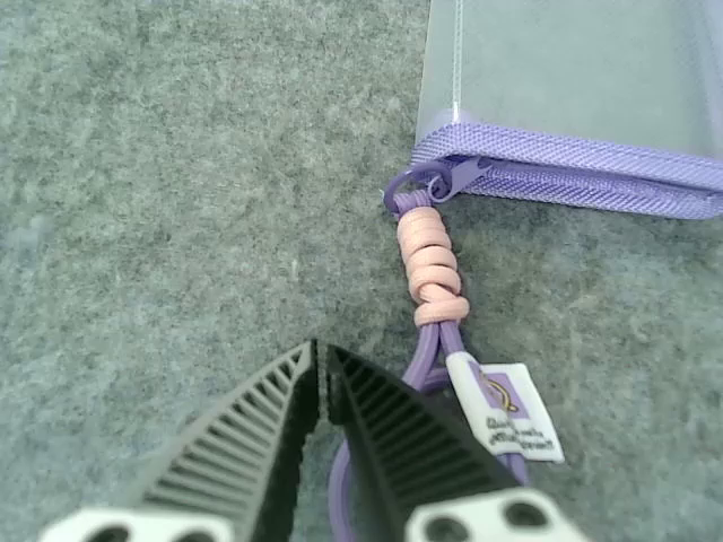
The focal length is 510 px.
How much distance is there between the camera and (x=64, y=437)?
14.2 cm

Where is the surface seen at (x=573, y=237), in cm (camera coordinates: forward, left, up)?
(18.3, -7.6, 1.2)

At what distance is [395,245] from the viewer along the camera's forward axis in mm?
172

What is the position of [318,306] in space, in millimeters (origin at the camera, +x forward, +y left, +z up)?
(163, 13, -11)

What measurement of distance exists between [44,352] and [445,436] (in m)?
0.119

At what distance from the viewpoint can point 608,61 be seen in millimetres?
208

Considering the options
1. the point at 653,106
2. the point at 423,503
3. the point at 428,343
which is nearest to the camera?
the point at 423,503

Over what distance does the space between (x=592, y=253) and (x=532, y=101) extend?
0.063 meters

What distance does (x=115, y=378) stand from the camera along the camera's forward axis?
14.8cm

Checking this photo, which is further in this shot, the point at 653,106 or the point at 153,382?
the point at 653,106

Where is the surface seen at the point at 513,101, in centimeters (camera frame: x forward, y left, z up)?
(19.6, -5.9, 6.5)

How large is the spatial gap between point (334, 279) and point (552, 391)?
0.079 metres

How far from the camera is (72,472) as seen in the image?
140mm

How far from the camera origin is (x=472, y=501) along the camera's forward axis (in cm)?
7.6

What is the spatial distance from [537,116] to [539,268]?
6.1 centimetres

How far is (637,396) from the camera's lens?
16.9 cm

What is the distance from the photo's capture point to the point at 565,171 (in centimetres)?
17.2

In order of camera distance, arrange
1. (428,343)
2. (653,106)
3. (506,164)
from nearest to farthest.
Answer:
(428,343), (506,164), (653,106)

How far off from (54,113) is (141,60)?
0.034m

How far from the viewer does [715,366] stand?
0.177m

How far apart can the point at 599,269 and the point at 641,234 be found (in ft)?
0.076

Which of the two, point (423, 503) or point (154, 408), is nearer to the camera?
point (423, 503)

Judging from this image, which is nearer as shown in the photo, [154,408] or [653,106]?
[154,408]
